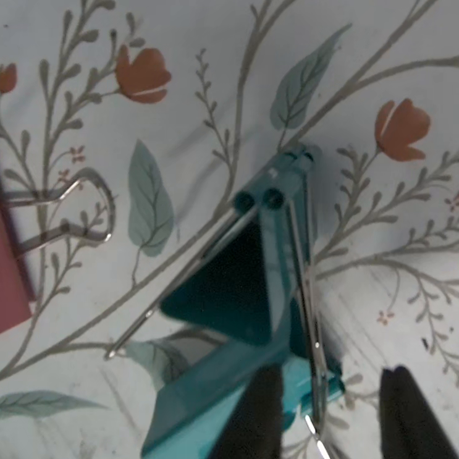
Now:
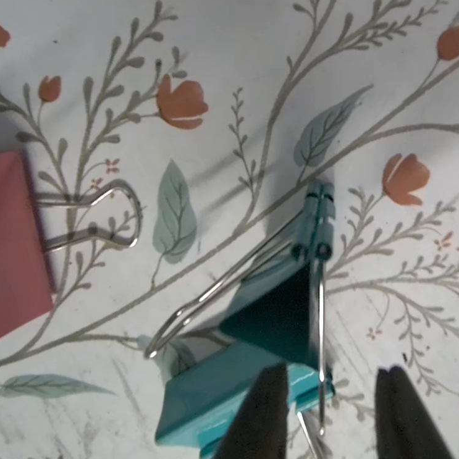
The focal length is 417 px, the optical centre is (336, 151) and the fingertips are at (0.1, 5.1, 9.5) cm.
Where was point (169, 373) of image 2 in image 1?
[161, 380]
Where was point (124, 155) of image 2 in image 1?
[88, 141]
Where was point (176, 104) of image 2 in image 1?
[137, 76]
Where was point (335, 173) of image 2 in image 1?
[319, 133]
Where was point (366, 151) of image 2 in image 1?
[352, 102]
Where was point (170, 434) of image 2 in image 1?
[156, 450]
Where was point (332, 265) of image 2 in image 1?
[327, 241]
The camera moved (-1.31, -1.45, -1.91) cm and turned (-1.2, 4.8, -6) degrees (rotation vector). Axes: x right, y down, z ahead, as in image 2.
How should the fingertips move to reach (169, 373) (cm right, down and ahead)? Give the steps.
Match in image 1: (161, 380)
Lens distortion: small
Without the rotation = (161, 380) rotated by (1.2, -4.8, 6) degrees = (97, 356)
Parallax in x = 97 - 169 = -72 px
Pixels from centre = 97 - 336 = -239 px
Depth = (focal length * move right - pixels from centre * move ahead) / parallax = (417 * (-1.31) - (-239) * (-1.91)) / (-72) = (-546.27 - 456.49) / (-72) = -1002.76 / (-72) = 13.9 cm
Right of the camera ~ -5.6 cm
Down from the camera ~ 6.9 cm
Offset = (right, down, depth) - fingertips = (-5.6, 6.9, 13.9) - (0.1, 5.1, 9.5) = (-5.7, 1.8, 4.4) cm
Between the fingers? no
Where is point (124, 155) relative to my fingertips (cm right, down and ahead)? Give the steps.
Match in image 1: (88, 141)
Lens distortion: small
Without the rotation = (88, 141) rotated by (1.2, -4.8, 6) degrees = (41, 102)
Parallax in x = 41 - 124 = -83 px
Pixels from centre = 41 - 336 = -295 px
Depth = (focal length * move right - pixels from centre * move ahead) / parallax = (417 * (-1.31) - (-295) * (-1.91)) / (-83) = (-546.27 - 563.45) / (-83) = -1109.72 / (-83) = 13.4 cm
Right of the camera = (x - centre x) * depth / focal length = (124 - 336) * 13.4 / 417 = -6.8 cm
Down from the camera = (y - centre y) * depth / focal length = (155 - 151) * 13.4 / 417 = 0.1 cm
Offset = (right, down, depth) - fingertips = (-6.8, 0.1, 13.4) - (0.1, 5.1, 9.5) = (-6.9, -5.0, 3.9) cm
Between the fingers? no
